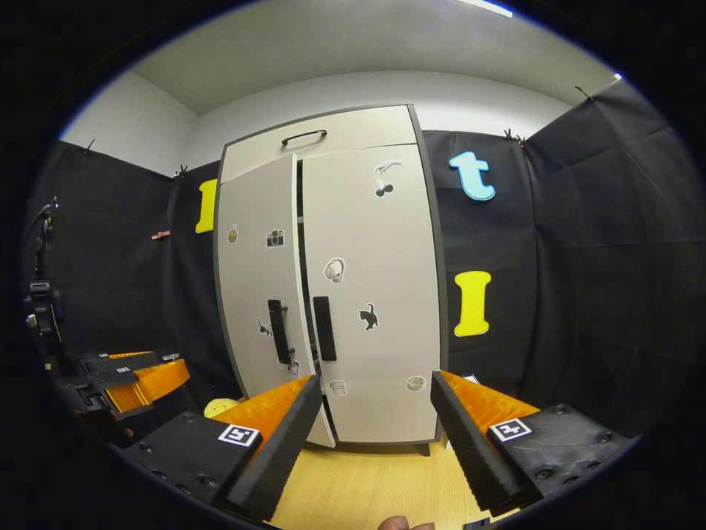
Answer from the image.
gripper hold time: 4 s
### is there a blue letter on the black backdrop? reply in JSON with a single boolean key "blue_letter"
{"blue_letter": true}

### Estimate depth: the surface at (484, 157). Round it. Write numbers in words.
Ninety-two centimetres.

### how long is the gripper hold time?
4 s

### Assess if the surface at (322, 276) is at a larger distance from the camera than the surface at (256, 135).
Nope.

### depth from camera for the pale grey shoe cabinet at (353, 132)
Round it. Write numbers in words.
Forty-eight centimetres.

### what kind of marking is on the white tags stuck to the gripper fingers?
black and white square fiducial pattern

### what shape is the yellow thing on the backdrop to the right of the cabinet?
It's shaped like a capital letter I with wider rounded ends.

